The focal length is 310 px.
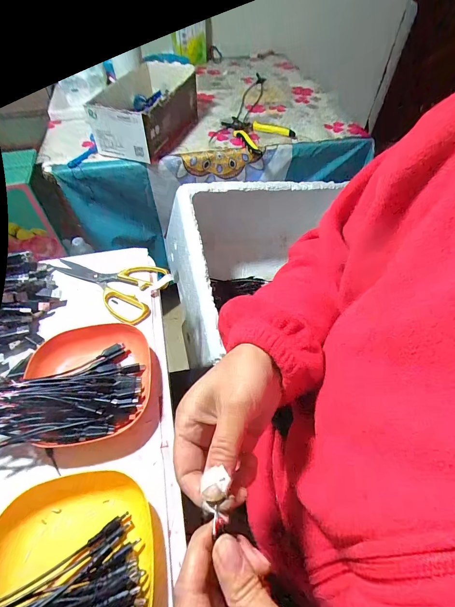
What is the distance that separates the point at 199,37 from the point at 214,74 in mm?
99

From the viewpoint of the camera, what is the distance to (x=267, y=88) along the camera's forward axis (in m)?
0.80

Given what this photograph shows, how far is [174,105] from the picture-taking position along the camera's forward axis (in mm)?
613

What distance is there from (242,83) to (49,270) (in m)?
0.71

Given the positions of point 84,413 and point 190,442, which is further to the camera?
point 84,413

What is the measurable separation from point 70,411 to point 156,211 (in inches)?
19.91

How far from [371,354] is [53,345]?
1.134 ft

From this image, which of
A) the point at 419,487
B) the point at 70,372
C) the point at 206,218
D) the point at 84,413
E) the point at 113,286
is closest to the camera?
the point at 419,487

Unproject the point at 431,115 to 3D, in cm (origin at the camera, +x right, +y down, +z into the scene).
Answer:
(14.5, -13.4, 21.7)

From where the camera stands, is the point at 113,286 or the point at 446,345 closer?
the point at 446,345

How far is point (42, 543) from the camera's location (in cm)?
27.8

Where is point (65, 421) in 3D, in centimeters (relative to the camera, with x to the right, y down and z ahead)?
(-16.7, 12.2, 31.4)

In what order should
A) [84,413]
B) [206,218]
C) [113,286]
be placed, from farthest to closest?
[206,218], [113,286], [84,413]

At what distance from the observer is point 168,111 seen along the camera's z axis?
0.60 m

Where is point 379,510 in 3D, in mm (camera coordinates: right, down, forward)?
(91, 123, 182)

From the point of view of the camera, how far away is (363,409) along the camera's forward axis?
0.716 feet

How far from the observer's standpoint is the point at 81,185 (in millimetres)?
614

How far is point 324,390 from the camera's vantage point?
0.854 ft

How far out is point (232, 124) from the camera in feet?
2.30

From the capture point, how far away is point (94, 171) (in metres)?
0.60

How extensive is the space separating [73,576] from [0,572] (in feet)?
0.20

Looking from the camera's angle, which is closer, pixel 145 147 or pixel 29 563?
pixel 29 563

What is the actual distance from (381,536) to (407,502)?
25mm
